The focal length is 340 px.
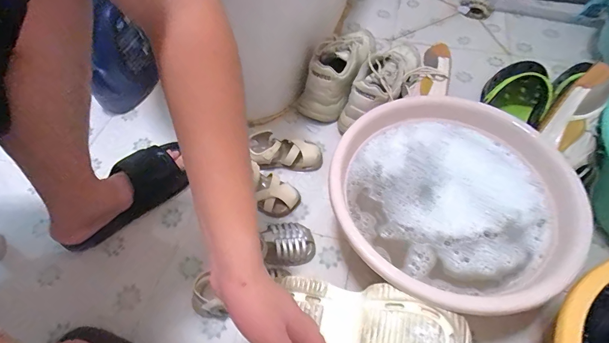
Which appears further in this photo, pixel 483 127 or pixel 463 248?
pixel 483 127

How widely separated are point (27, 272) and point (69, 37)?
47.4 centimetres

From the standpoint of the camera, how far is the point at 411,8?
1.018 meters

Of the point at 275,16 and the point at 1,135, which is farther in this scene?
the point at 275,16

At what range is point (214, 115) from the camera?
0.319 m

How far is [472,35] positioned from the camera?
93.6 cm

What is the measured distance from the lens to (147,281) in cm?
58.0

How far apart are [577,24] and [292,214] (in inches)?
36.27

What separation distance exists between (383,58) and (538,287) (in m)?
0.507

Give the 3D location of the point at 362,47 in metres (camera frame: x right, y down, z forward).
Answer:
(0.129, -0.279, 0.771)

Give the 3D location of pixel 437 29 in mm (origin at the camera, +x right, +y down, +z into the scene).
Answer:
(364, -389, 941)

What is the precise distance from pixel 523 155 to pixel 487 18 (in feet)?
1.971

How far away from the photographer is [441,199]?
53.1cm

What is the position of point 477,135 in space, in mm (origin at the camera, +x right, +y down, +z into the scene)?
(299, -63, 594)

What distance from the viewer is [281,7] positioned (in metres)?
0.746

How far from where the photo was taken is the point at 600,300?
16.68 inches

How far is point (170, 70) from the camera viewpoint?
0.996ft

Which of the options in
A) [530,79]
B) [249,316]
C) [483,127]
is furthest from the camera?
[530,79]

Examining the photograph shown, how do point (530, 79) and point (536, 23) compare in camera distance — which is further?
point (536, 23)

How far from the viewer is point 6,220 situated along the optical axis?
65.0 centimetres

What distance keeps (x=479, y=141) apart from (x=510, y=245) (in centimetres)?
18.7

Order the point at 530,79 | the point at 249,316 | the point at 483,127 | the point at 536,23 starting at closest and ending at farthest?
the point at 249,316 < the point at 483,127 < the point at 530,79 < the point at 536,23

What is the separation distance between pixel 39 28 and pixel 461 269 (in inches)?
21.12
